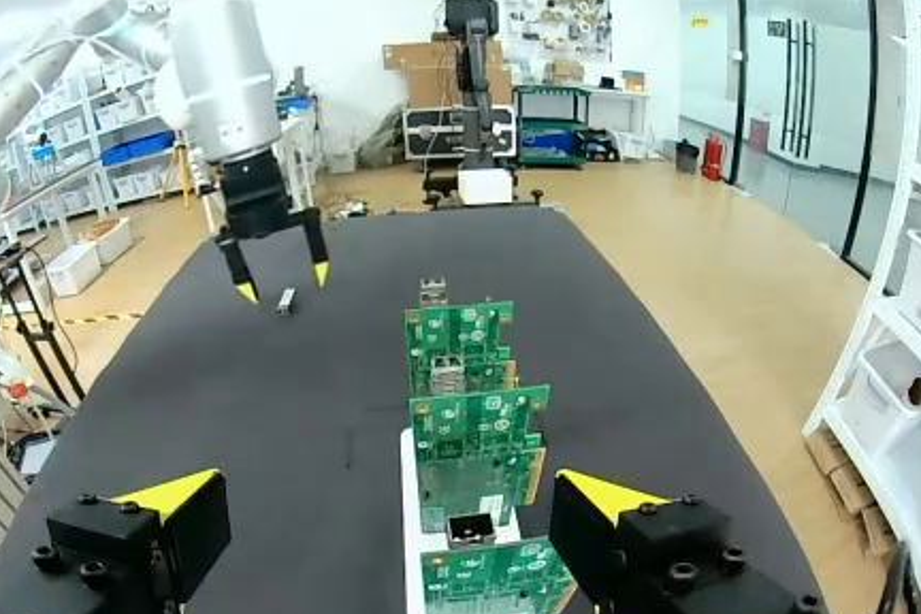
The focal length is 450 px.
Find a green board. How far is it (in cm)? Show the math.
Pixel: (446, 335)
Endpoints: (408, 351), (504, 347)
Apparent size = √((504 - 408)² + (351 - 347)²) = 96 px
Real size ≈ 5.9 cm
Depth = focal length · real size / apparent size = 450 · 5.9 / 96 = 27.7 cm
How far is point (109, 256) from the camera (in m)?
2.827
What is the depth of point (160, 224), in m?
3.365
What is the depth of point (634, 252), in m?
2.240
